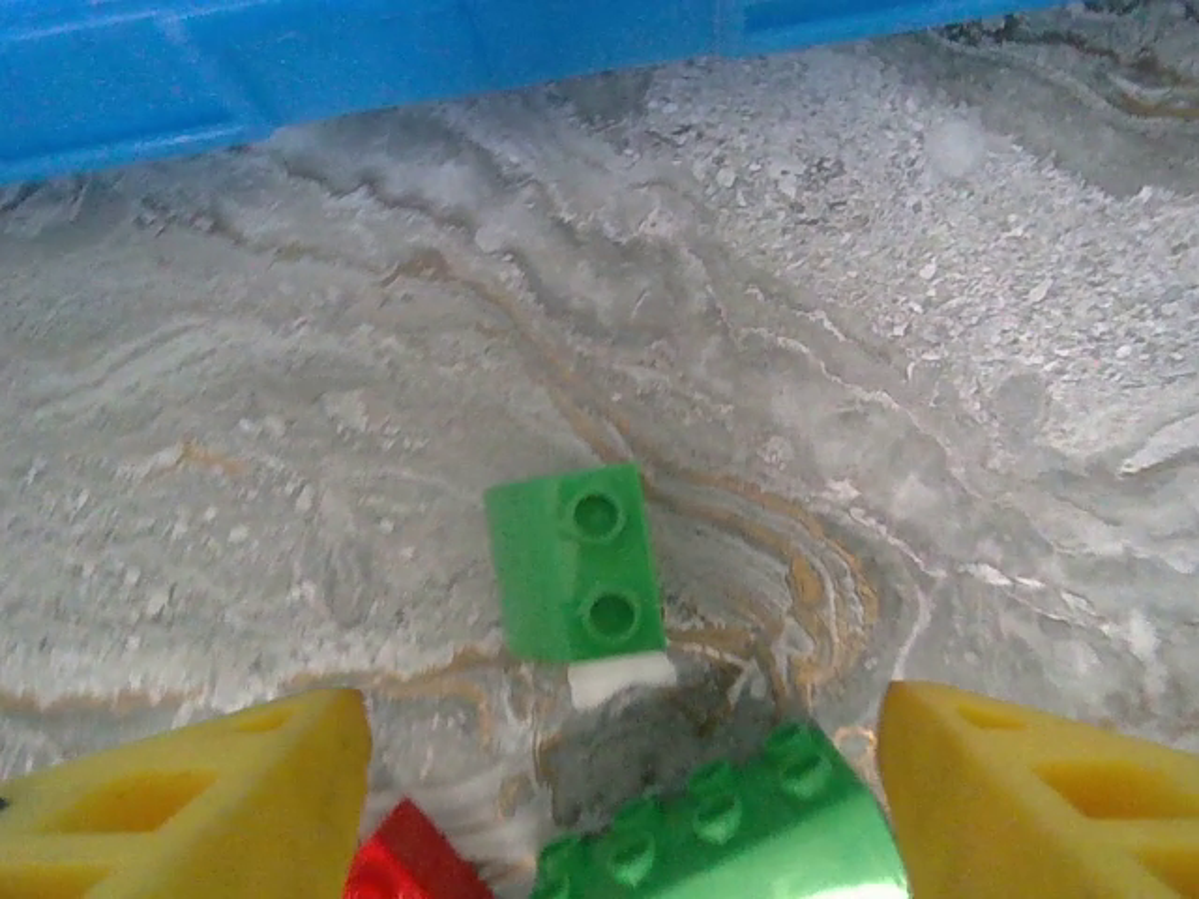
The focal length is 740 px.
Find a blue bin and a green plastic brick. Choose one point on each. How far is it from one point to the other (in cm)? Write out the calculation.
Blue bin: at (109, 83), depth ≈ 11.5 cm
Green plastic brick: at (572, 553), depth ≈ 12.0 cm
Difference in the image plane ≈ 10.4 cm
Depth difference = 12.0 - 11.5 = 0.5 cm
Total distance = √(difference in the image plane² + depth difference²) = √(10.4² + 0.5²) = 10.4 cm
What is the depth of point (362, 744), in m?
0.093
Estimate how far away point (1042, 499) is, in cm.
14.7
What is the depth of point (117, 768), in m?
0.070
